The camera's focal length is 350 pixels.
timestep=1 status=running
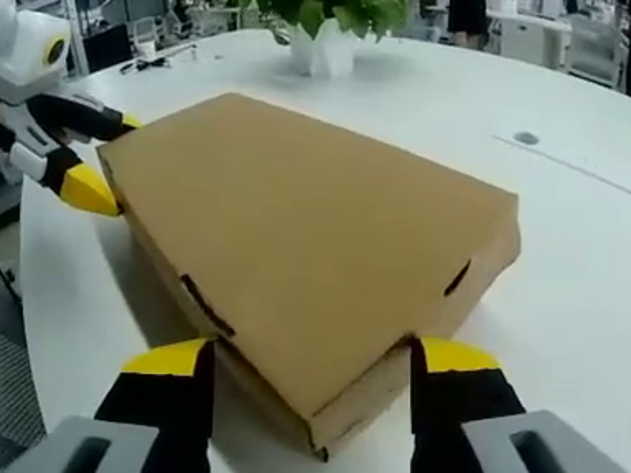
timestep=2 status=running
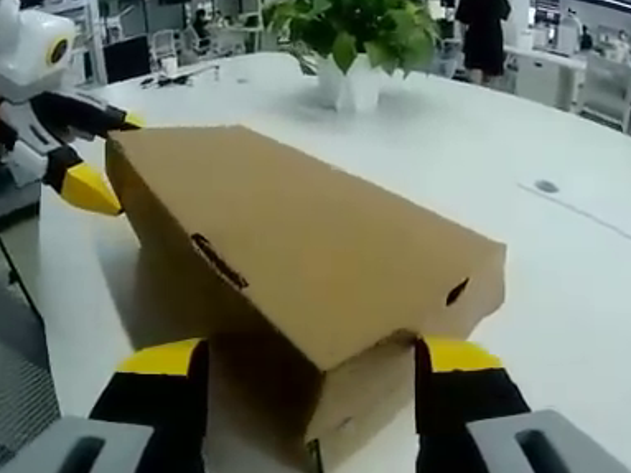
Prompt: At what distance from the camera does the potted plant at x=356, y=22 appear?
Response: 55.7 cm

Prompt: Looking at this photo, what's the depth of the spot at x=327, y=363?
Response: 8.6 cm

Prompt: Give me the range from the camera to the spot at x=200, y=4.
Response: 533.3 cm

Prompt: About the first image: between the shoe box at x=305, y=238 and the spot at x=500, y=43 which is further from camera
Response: the spot at x=500, y=43

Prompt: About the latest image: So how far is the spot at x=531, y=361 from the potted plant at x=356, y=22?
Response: 60.9 cm

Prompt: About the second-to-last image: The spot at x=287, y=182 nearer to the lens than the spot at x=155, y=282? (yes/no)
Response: yes

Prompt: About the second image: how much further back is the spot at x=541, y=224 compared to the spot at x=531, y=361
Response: 13.9 cm

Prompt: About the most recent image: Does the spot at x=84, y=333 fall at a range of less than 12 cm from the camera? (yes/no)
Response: no

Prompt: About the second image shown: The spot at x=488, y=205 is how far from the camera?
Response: 39.5 cm

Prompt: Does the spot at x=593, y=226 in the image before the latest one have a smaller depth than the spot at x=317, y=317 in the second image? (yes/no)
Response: no

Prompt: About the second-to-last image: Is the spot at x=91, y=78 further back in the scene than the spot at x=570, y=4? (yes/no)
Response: no

